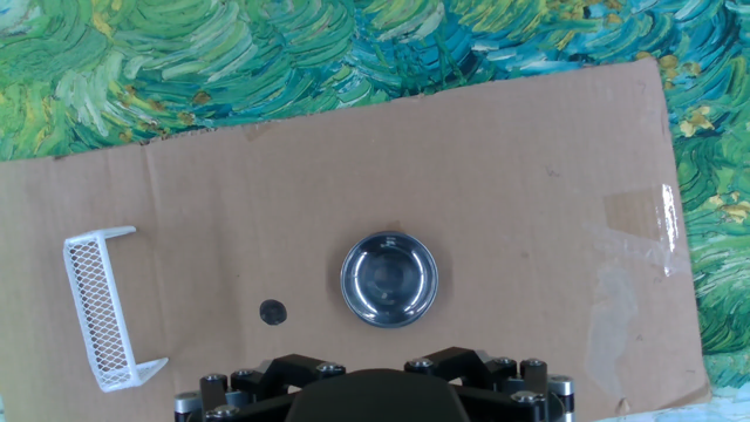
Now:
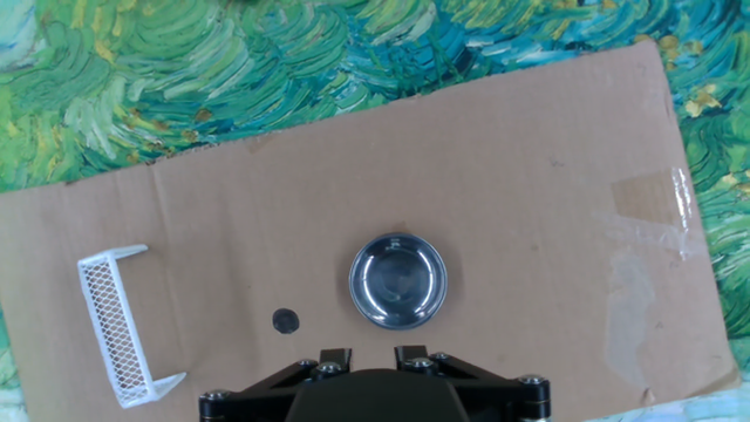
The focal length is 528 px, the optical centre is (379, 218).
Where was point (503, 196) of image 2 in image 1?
[498, 201]
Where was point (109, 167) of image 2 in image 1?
[101, 144]
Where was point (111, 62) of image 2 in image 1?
[109, 37]
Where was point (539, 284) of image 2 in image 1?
[527, 290]
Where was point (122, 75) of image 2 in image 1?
[119, 51]
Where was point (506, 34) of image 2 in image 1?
[512, 41]
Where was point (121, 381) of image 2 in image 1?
[103, 364]
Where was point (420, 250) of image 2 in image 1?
[413, 250]
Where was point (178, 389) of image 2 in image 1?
[160, 375]
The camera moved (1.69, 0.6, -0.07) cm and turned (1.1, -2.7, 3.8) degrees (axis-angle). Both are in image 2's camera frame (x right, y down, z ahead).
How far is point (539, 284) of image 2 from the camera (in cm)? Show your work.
Match in image 1: (527, 290)
Lens distortion: small
With the camera's turn undone = (527, 290) rotated by (-1.1, 2.7, -3.8) degrees = (560, 291)
Disparity in x = 560 - 539 = 21 px
Pixels from centre = 560 - 379 = 181 px
Depth = (focal length * move right - pixels from centre * move ahead) / disparity = (528 * 1.69 - 181 * (-0.07)) / 21 = (892.32 - (-12.67)) / 21 = 904.99 / 21 = 43.1 cm
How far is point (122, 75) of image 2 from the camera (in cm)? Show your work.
Match in image 1: (119, 51)
Lens distortion: small
With the camera's turn undone = (119, 51) rotated by (-1.1, 2.7, -3.8) degrees = (141, 82)
Disparity in x = 141 - 122 = 19 px
Pixels from centre = 141 - 379 = -238 px
Depth = (focal length * move right - pixels from centre * move ahead) / disparity = (528 * 1.69 - (-238) * (-0.07)) / 19 = (892.32 - 16.66) / 19 = 875.66 / 19 = 46.1 cm
